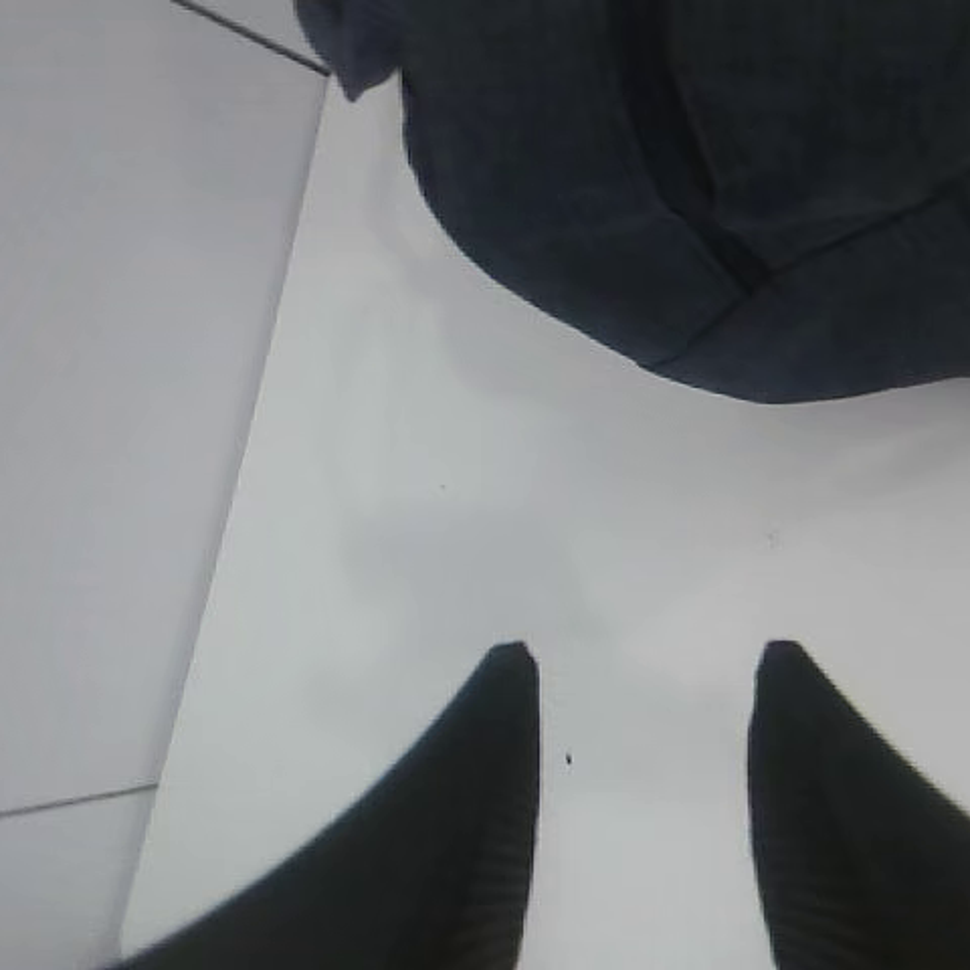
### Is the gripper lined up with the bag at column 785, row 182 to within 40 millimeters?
nope

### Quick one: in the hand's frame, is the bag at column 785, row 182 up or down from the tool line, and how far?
up: 55 millimeters

